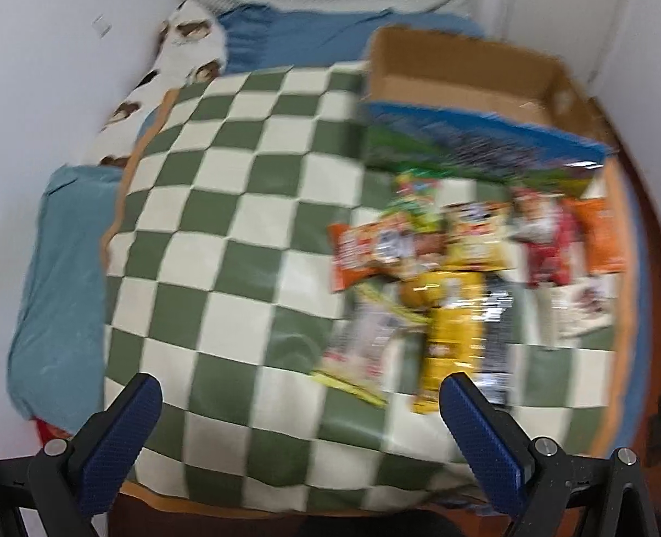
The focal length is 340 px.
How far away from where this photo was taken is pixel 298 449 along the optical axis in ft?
0.818

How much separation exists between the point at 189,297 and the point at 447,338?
0.242 m

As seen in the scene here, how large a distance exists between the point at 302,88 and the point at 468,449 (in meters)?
0.473

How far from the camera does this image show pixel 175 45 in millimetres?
1115

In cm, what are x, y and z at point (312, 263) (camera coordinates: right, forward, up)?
(-1.7, 31.8, 0.4)

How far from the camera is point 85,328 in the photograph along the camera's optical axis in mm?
581

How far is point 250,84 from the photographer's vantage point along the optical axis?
472 millimetres

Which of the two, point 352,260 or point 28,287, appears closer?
point 352,260

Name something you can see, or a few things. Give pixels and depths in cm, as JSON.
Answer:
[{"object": "checked cloth", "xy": [231, 244], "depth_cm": 33.7}, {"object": "pale pouch", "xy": [362, 342], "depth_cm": 27.6}, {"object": "yellow pack", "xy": [454, 336], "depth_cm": 25.2}]

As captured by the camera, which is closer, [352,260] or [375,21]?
[352,260]

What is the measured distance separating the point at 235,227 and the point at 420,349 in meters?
0.219

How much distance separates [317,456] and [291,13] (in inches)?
72.44

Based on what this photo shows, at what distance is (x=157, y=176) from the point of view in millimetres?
410

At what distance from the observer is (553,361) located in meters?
0.238

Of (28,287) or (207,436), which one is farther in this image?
(28,287)

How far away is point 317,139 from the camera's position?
38.4 centimetres

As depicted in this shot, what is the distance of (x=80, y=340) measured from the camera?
0.570 meters

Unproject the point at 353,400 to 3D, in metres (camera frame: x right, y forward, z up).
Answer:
(0.020, 0.259, -0.105)
